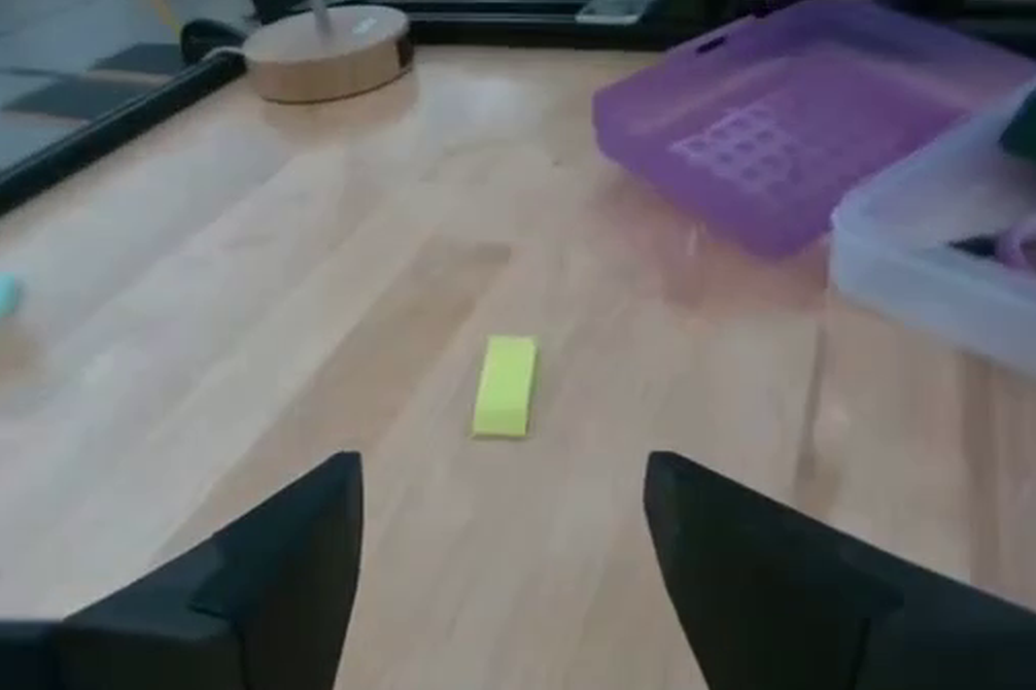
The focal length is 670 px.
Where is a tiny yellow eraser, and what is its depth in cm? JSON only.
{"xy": [507, 384], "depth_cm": 26.4}
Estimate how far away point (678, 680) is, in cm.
17.8
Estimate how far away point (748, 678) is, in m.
0.078
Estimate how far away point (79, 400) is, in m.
0.293
